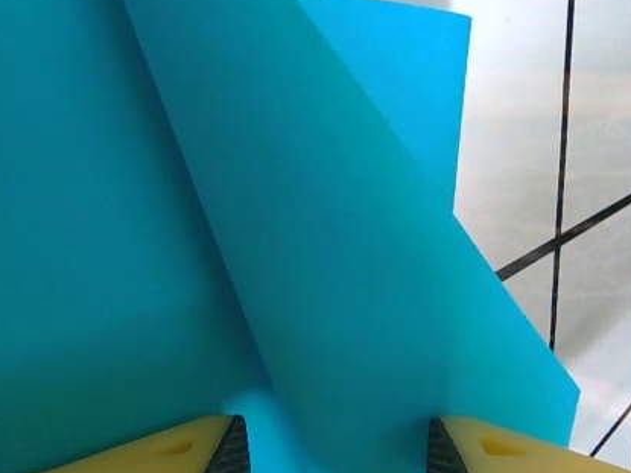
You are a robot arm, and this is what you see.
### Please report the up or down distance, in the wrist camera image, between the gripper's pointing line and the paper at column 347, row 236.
Up: 3.6 cm

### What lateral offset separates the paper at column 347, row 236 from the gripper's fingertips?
Right: 0.1 cm

